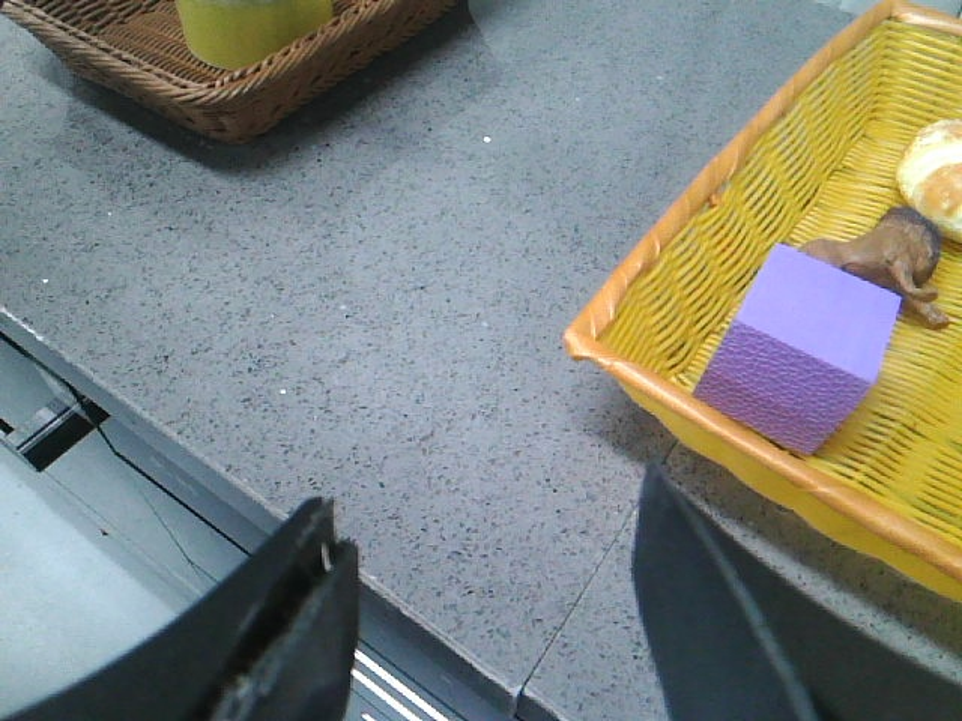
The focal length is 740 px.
Relative to the yellow basket seen at (806, 173), is steering to the right a move toward or away from it? Answer: toward
If this image were rotated 180 degrees, which side of the gripper would the purple sponge block seen at (797, 361) be on, right or left? Answer: left
Relative to the yellow basket seen at (806, 173), is steering to the right a move away from or toward it? Answer: toward
Tapping the purple sponge block seen at (797, 361) on its right edge sends it which way, toward the centre or away from the centre of the image? Answer: toward the centre
